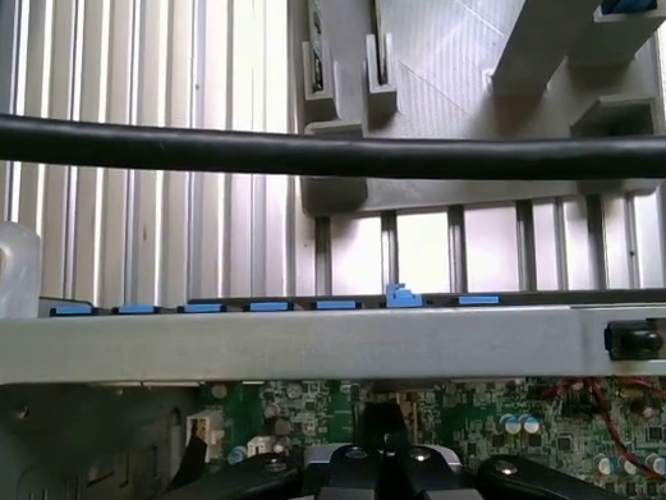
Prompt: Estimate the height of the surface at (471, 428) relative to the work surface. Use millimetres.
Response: It's 21 millimeters up.

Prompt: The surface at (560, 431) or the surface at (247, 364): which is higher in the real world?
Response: The surface at (247, 364) is higher.

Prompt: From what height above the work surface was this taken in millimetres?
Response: The camera is at 296 millimeters.

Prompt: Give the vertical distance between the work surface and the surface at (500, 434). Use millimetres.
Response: It's 21 millimeters up.

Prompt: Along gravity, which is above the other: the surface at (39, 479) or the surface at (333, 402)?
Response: It's the surface at (39, 479).

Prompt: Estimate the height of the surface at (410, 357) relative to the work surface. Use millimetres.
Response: Its height is 173 millimeters.

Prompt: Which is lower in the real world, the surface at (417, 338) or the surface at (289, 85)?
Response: It's the surface at (289, 85).

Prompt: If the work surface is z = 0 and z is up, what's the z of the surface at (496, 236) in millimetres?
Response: It's 0 millimeters up.

